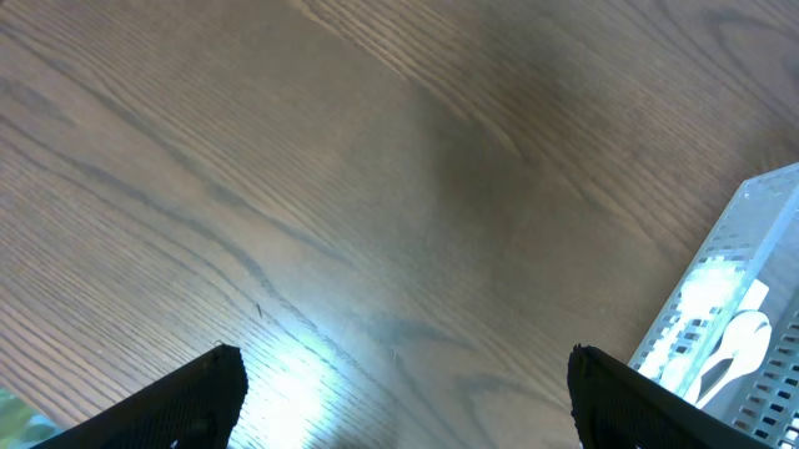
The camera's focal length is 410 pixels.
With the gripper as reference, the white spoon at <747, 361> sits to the right.
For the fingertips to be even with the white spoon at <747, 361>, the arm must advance 21 cm.
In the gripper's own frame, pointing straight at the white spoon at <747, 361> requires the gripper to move down.
